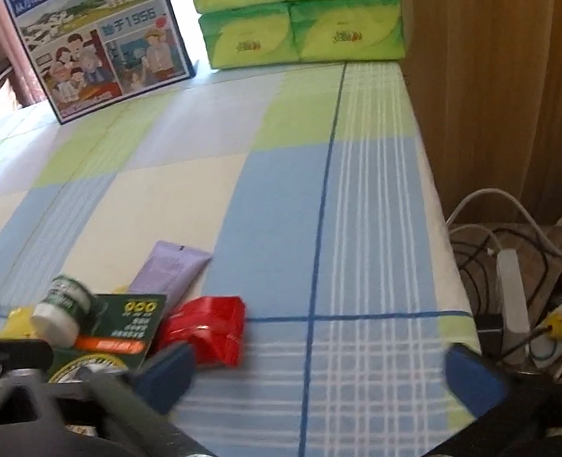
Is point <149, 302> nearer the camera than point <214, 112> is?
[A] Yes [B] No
[A]
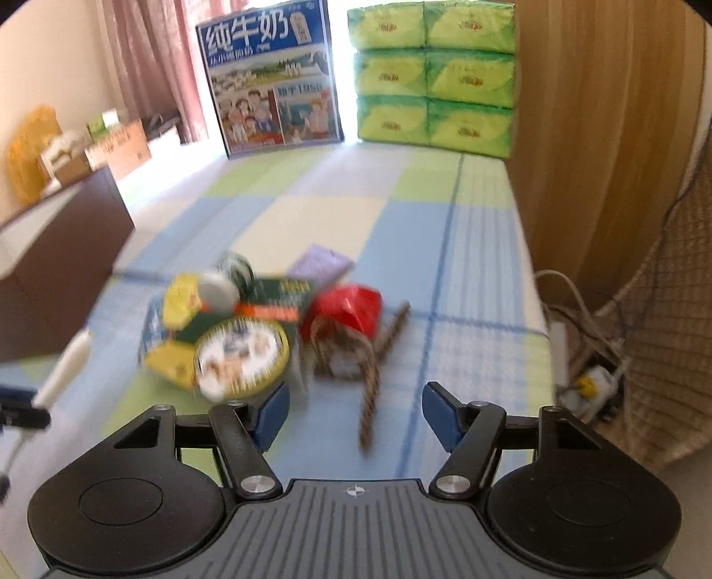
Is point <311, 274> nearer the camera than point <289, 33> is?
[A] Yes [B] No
[A]
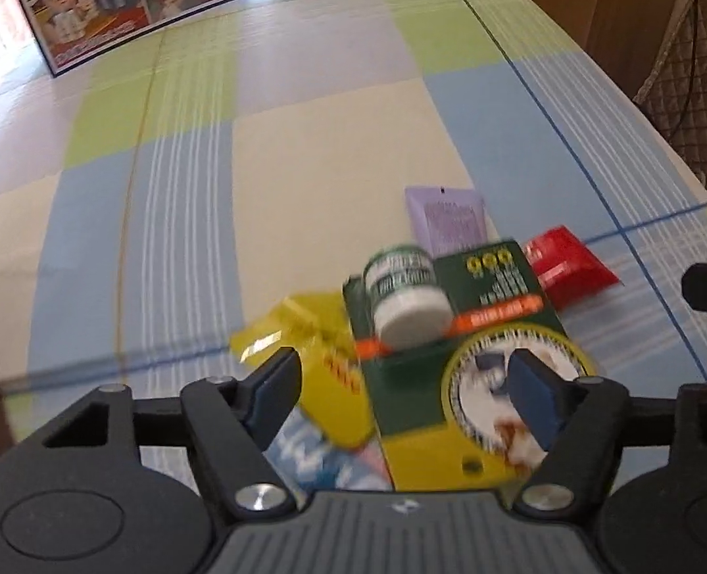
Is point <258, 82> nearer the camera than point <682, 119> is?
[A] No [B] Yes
[B]
